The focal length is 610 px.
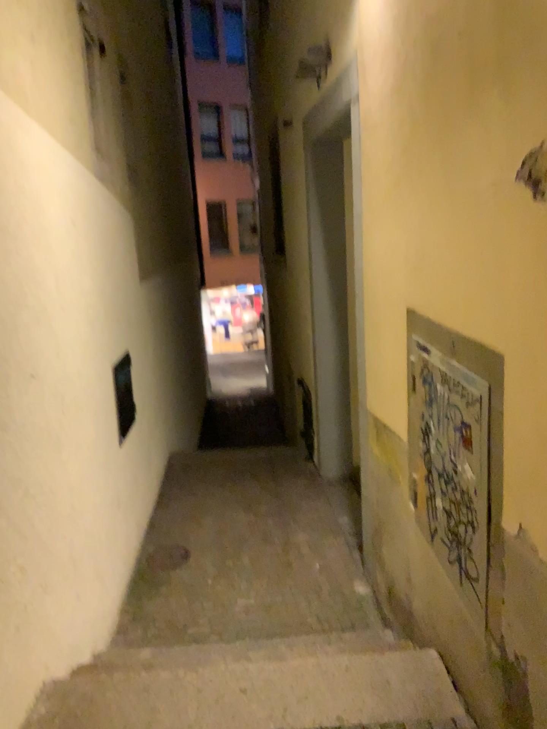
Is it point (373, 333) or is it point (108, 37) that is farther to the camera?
point (108, 37)

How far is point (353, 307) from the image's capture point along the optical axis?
3.72m

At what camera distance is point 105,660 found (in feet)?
7.41

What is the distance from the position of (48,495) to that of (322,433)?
2716 millimetres

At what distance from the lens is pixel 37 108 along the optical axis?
2410mm

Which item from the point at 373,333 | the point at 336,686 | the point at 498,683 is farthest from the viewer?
the point at 373,333

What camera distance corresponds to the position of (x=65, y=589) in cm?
244

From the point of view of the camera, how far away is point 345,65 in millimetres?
3262

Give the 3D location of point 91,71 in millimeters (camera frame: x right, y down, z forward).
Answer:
(-1035, -1632, 3479)

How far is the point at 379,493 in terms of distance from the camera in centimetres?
306

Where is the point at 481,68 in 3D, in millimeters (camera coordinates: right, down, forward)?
(508, -700, 1478)

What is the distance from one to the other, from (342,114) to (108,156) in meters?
1.46

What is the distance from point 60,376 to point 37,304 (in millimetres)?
388

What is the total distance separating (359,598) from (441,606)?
1.36 m

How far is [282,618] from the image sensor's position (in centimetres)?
319

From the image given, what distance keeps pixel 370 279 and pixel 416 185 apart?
0.88 meters

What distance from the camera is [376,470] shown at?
3.07 meters

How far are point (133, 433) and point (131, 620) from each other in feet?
4.39

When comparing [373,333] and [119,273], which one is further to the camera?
[119,273]

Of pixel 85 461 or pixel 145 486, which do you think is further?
pixel 145 486

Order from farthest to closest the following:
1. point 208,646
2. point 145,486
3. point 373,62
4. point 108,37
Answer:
point 145,486 > point 108,37 > point 373,62 > point 208,646

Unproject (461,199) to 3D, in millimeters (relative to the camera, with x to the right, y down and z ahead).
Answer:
(507, -421, 1630)

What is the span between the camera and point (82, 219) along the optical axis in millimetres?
3107
